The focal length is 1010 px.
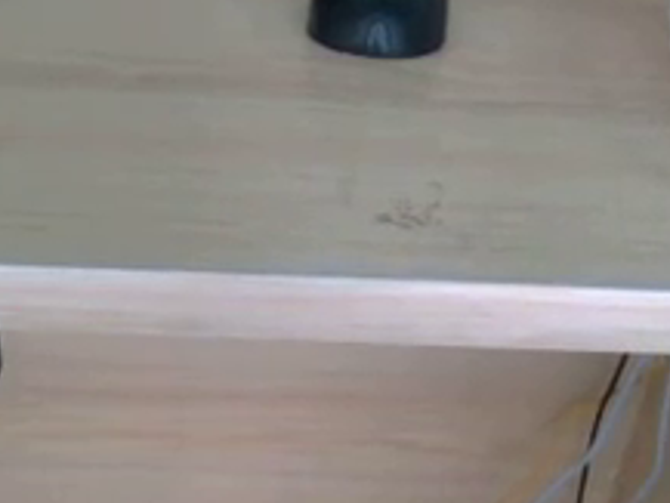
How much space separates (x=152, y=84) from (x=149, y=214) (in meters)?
0.087

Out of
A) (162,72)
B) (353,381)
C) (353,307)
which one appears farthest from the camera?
(353,381)

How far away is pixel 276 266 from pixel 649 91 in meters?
0.171

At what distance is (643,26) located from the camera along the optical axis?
403mm

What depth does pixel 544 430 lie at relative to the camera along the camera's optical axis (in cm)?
82.1

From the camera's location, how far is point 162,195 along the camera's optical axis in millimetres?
267

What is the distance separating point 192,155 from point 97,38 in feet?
0.323

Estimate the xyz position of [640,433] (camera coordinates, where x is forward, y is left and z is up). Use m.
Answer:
(0.787, -0.239, -0.145)

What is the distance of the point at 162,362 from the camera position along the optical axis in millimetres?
774

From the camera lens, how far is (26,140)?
11.49 inches

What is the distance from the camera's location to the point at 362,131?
31.0 cm

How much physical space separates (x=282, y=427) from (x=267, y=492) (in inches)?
2.98

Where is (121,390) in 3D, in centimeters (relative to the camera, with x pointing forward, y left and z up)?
(77.8, 17.1, -11.1)

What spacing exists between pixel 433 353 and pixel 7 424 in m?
0.347

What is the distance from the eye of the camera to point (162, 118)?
310mm

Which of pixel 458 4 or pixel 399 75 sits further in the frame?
pixel 458 4

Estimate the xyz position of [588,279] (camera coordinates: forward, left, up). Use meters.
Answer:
(0.244, -0.060, -0.007)

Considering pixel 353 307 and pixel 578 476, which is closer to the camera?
pixel 353 307

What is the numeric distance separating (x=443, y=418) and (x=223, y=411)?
17.8 centimetres

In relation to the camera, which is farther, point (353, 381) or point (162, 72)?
point (353, 381)

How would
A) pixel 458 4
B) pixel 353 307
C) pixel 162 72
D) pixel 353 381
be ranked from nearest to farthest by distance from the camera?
pixel 353 307 → pixel 162 72 → pixel 458 4 → pixel 353 381

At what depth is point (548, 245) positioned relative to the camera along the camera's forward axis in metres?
0.256

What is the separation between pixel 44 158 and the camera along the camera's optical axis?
28.3 centimetres
